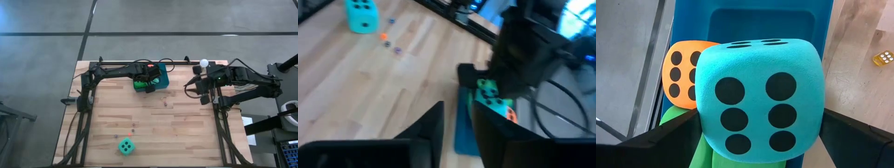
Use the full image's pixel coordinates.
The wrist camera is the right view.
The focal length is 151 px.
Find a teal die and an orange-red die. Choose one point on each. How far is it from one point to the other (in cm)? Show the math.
Teal die: pixel (760, 101), depth ≈ 8.7 cm
Orange-red die: pixel (682, 72), depth ≈ 17.3 cm
Difference in the image plane ≈ 8.5 cm
Depth difference = 17.3 - 8.7 = 8.6 cm
Total distance = √(difference in the image plane² + depth difference²) = √(8.5² + 8.6²) = 12.1 cm
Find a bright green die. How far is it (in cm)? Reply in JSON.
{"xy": [673, 112], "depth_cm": 18.0}
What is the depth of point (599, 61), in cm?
163.8
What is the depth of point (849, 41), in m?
0.192
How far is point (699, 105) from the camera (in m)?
0.093
